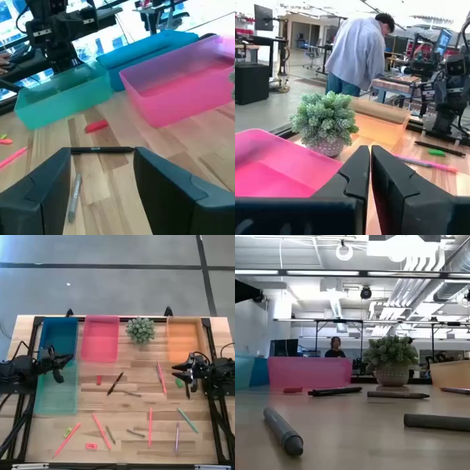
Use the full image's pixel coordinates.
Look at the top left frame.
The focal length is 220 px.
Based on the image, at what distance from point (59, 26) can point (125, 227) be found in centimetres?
44.4

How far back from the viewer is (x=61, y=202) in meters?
0.080

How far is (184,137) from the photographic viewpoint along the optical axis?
38.2 centimetres

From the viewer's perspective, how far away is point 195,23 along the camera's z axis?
3428 mm

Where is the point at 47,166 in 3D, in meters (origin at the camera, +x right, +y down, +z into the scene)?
(-0.026, 0.018, 0.080)

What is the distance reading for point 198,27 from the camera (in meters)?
3.469

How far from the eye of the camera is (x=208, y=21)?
3.470 meters

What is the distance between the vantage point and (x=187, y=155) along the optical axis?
0.344m

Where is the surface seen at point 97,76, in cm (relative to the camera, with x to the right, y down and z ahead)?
(-6.6, -13.2, 70.5)

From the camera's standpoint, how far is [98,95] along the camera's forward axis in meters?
0.566

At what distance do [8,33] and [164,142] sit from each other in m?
3.293

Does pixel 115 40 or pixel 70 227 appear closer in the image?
pixel 70 227

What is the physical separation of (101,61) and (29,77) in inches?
20.12

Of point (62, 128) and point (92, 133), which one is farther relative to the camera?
point (62, 128)

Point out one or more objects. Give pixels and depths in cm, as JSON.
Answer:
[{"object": "dark pen", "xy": [101, 151], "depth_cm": 39.8}]

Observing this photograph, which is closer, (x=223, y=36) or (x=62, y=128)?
(x=62, y=128)

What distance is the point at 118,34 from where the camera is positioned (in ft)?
10.683

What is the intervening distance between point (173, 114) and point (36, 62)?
2.762ft
